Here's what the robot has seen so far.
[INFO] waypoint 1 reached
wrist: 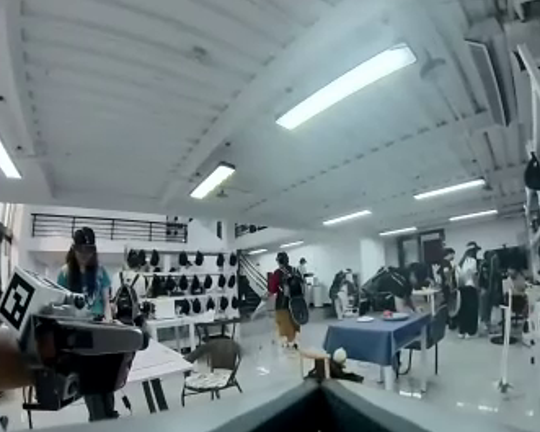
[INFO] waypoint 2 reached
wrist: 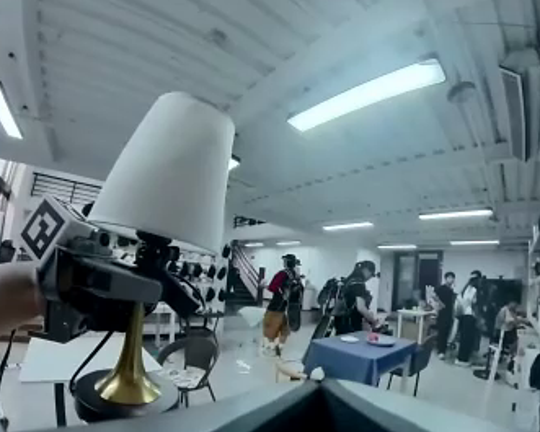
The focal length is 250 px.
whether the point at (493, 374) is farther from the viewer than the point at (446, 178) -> Nope
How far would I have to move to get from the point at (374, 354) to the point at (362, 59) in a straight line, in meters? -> 2.19
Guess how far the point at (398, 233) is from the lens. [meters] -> 4.10
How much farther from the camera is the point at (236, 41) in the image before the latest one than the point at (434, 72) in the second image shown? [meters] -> 0.60
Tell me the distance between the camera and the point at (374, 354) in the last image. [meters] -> 1.44
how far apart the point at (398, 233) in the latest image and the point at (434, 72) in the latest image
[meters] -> 3.46
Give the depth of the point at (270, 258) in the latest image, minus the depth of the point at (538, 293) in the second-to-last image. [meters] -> 3.45
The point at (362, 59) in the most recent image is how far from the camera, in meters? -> 1.68
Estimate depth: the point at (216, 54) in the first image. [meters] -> 1.89
